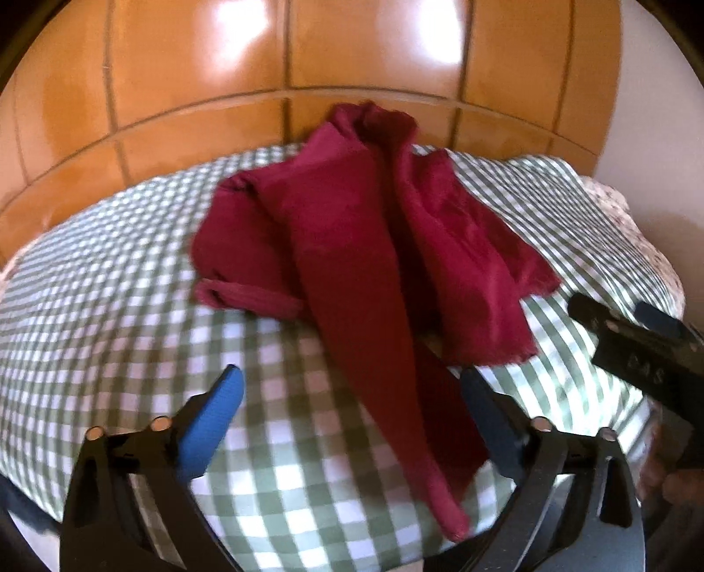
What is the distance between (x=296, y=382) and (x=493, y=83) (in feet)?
2.441

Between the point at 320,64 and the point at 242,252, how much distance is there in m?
0.425

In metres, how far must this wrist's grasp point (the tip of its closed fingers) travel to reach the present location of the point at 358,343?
0.018

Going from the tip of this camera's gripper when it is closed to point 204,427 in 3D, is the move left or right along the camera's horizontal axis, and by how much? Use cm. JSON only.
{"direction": "left", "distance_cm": 4.7}

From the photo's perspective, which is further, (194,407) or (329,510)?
(329,510)

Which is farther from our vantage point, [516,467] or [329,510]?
[329,510]

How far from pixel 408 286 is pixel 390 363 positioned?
0.073 m

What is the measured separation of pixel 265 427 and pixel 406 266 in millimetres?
147

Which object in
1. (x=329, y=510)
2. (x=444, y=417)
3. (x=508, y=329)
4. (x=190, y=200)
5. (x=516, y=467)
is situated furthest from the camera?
(x=190, y=200)

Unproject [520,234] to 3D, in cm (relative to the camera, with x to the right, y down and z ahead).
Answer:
(23.3, -8.4, 31.4)

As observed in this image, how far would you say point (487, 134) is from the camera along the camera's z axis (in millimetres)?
554

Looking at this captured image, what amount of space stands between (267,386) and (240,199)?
235 mm

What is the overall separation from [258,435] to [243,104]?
535 mm

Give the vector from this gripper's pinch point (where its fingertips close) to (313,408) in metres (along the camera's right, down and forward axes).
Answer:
(-0.022, 0.031, 0.018)

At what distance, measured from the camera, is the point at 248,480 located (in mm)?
114

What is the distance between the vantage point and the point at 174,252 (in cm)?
24.9

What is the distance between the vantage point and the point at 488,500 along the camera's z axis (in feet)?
0.348

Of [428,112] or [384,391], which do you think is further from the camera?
[428,112]

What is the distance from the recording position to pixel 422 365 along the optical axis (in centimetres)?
15.8

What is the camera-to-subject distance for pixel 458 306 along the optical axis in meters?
0.160

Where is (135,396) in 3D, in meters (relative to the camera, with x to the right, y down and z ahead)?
(-0.153, 0.071, 0.136)

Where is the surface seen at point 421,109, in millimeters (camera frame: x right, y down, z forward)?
(156, -413, 483)

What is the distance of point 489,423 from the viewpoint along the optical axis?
7.7 centimetres

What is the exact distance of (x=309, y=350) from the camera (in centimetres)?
17.7

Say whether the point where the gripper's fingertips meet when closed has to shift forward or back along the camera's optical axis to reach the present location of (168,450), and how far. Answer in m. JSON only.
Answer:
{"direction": "back", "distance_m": 0.076}

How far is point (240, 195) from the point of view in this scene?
0.980ft

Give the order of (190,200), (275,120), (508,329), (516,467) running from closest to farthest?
(516,467) < (508,329) < (190,200) < (275,120)
